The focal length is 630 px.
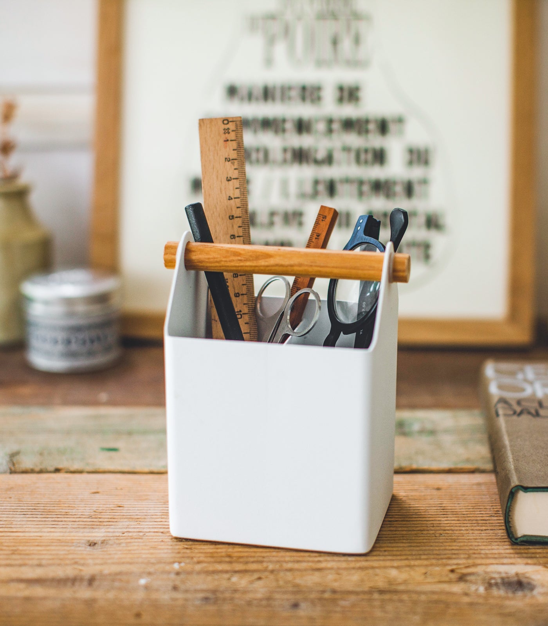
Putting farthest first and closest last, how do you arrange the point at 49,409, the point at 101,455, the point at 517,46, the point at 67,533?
the point at 517,46 → the point at 49,409 → the point at 101,455 → the point at 67,533

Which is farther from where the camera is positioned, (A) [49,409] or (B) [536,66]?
(B) [536,66]

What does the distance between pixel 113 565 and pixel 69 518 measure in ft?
0.23

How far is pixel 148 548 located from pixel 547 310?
0.72 m

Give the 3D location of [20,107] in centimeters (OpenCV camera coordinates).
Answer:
(-37, -30, 91)

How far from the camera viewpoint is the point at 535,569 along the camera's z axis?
0.38 metres

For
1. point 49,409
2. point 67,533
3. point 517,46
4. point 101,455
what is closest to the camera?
point 67,533

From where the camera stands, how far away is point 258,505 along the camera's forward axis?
0.38 metres

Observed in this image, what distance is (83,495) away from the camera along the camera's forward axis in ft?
1.52

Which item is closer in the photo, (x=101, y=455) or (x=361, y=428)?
(x=361, y=428)

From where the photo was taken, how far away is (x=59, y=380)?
71 cm

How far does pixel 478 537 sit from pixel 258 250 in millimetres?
235

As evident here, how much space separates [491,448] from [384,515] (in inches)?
5.1

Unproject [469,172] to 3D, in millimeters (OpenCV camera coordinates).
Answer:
(248, -178, 797)

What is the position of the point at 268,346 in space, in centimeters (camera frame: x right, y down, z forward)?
(0, 2, 36)

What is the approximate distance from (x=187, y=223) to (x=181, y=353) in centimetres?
48

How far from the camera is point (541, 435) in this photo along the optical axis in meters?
0.46

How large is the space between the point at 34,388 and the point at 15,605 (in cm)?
37

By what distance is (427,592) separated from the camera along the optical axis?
0.36 metres

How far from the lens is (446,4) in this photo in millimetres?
788

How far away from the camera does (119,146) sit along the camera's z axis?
0.82 metres

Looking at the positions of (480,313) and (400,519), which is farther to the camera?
(480,313)

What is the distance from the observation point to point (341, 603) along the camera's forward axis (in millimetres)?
346
